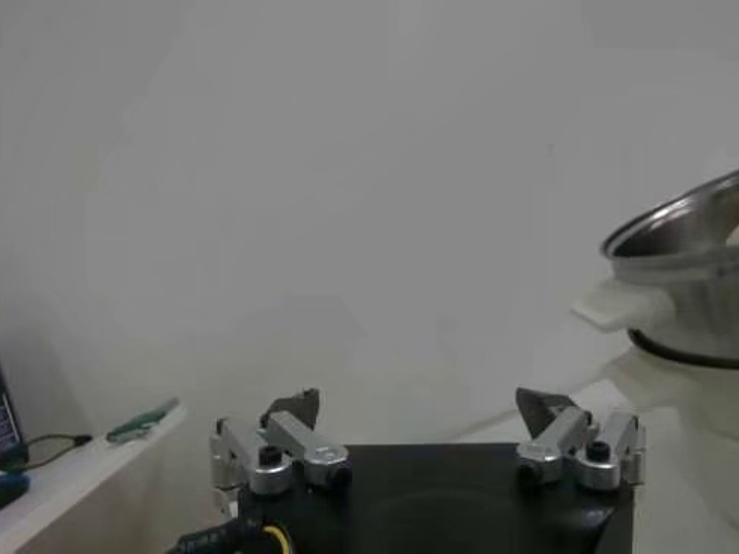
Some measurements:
Looking at this photo, is the surface at <629, 133> or the surface at <53, 130> farther from where the picture was taken?

The surface at <53, 130>.

Looking at this photo, is the surface at <611, 372> or the surface at <97, 179> farther from where the picture was taken?

The surface at <97, 179>.

what is distance of the surface at <51, 274> to the camera
(in centimetres)

77.0 cm.

Depth to the surface at <235, 280>, please. (in centimetres)

72.9 cm.

